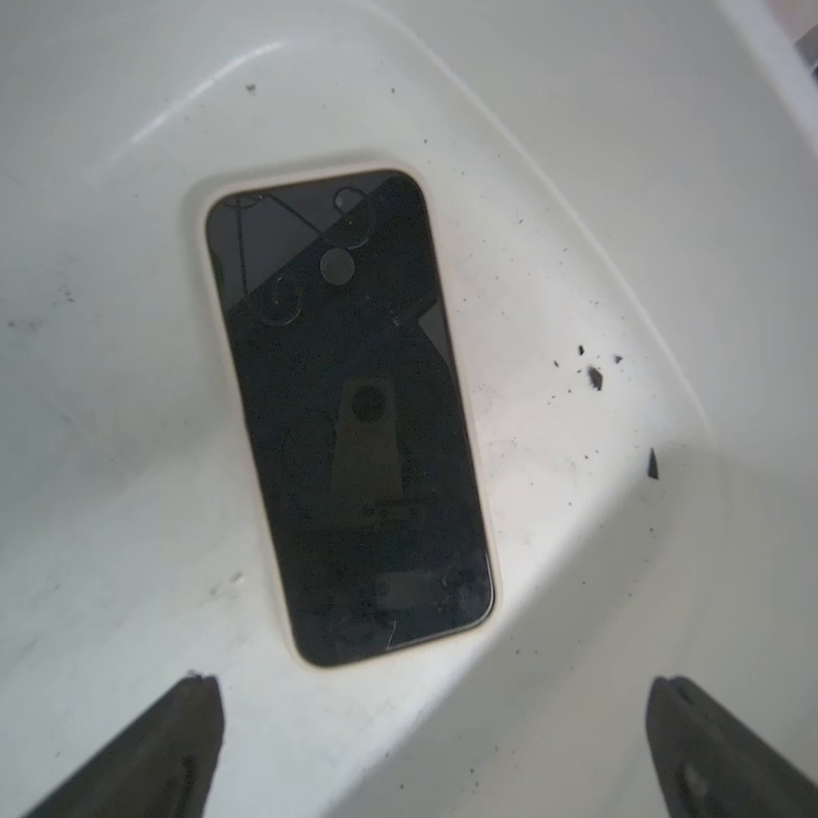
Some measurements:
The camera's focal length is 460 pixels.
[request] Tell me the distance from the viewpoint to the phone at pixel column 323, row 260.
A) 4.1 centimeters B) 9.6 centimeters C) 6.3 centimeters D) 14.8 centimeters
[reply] D
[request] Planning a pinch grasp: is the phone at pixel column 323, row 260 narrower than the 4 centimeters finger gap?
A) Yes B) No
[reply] B
